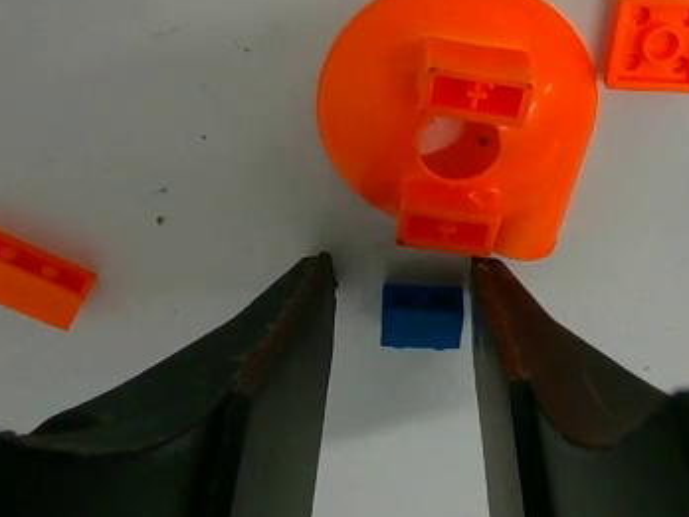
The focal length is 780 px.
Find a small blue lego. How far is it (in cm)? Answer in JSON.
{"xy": [422, 315], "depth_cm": 14.6}
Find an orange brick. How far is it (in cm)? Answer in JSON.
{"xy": [20, 274], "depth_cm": 14.2}
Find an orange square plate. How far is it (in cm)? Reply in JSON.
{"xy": [664, 38], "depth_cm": 12.3}
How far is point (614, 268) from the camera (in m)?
0.150
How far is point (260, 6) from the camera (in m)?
0.122
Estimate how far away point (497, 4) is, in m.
0.120
